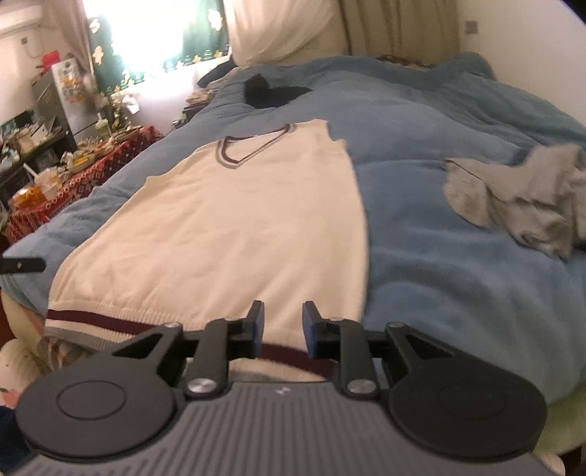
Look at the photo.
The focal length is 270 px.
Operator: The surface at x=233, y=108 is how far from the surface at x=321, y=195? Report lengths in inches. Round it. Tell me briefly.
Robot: roughly 37 inches
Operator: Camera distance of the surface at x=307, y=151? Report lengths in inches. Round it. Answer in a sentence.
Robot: That's 19 inches.
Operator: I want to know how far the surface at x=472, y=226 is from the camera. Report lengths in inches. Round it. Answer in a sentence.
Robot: It's 9 inches away.
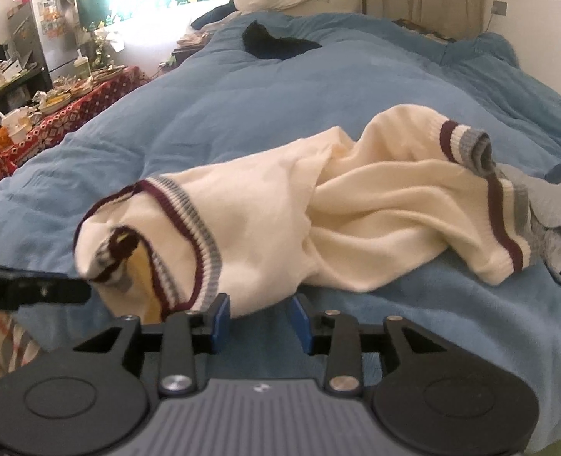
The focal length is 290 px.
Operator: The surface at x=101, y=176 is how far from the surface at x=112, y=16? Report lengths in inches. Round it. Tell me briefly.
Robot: roughly 96 inches
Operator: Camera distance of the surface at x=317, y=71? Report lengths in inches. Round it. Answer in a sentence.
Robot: That's 24 inches.
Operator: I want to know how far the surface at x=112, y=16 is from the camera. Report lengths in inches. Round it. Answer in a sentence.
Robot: It's 64 inches away.
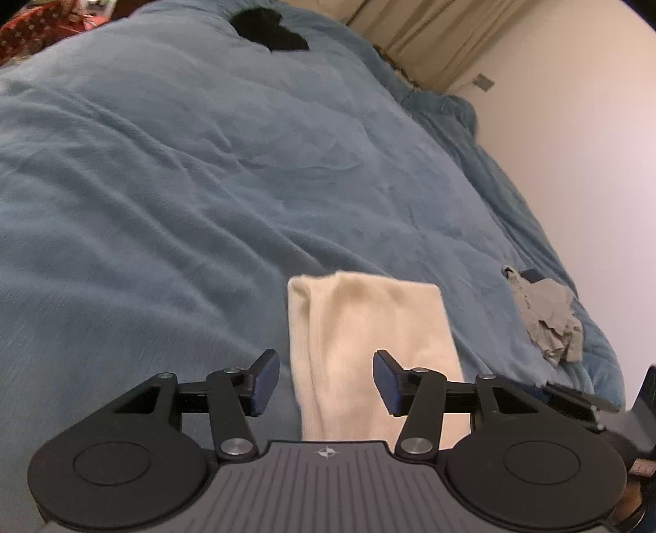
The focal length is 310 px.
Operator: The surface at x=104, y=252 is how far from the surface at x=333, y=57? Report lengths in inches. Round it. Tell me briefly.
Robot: roughly 40 inches
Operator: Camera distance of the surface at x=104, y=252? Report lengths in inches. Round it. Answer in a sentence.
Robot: That's 6 inches.
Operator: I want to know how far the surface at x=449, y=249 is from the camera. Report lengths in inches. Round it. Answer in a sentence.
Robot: It's 16 inches away.
